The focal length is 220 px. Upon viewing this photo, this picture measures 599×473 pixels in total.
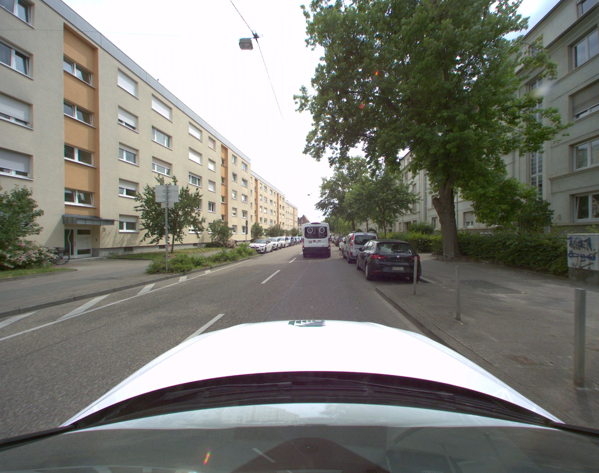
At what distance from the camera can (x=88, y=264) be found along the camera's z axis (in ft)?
41.8

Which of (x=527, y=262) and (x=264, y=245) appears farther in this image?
(x=264, y=245)

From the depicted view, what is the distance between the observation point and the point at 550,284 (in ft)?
20.4

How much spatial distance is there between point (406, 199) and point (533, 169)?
8919 millimetres

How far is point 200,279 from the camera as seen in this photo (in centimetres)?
852

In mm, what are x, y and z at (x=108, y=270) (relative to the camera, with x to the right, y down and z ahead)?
(-9171, 1641, 10502)

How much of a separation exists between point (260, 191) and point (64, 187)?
4201 cm

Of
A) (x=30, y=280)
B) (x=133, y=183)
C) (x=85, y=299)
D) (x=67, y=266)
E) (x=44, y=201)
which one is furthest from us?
(x=133, y=183)

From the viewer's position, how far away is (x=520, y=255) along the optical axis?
28.4ft

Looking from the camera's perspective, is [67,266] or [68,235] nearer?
[67,266]

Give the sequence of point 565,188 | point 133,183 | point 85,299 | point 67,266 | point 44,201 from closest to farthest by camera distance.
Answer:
point 85,299 < point 67,266 < point 44,201 < point 565,188 < point 133,183

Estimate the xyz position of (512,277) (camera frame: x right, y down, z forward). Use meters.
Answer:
(6.85, 1.35, 7.36)

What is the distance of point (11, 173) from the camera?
11627mm

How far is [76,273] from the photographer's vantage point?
9644 millimetres

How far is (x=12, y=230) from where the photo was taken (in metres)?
9.65

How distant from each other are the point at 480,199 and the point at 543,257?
3.80 metres

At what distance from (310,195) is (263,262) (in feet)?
91.9

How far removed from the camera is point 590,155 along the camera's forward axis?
12795mm

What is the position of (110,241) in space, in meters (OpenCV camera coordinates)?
(-14.21, 0.43, 16.49)

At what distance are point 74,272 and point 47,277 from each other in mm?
928

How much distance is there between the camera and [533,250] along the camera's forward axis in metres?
8.20

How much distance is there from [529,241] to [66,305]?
1445 cm

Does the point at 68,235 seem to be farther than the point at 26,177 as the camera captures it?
Yes
